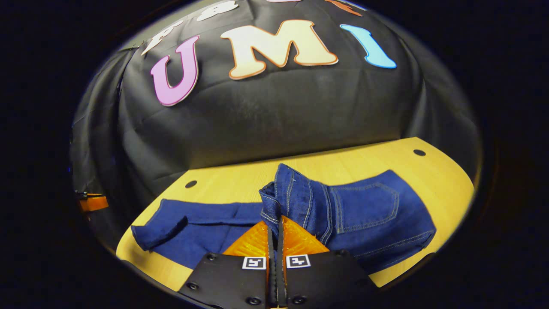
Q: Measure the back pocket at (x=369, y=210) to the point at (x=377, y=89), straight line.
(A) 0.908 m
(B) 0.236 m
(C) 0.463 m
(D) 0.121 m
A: (C)
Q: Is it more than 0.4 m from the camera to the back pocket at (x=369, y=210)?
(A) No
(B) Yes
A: (A)
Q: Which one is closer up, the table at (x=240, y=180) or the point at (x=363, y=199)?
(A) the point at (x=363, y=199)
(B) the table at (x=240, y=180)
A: (A)
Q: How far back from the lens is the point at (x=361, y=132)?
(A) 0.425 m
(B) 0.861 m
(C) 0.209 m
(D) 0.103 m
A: (A)
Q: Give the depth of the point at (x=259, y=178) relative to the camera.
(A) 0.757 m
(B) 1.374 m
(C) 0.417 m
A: (C)
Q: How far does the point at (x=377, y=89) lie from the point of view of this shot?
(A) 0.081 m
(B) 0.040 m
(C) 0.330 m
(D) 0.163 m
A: (C)
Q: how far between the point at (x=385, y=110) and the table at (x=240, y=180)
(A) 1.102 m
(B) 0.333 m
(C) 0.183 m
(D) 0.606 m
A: (D)
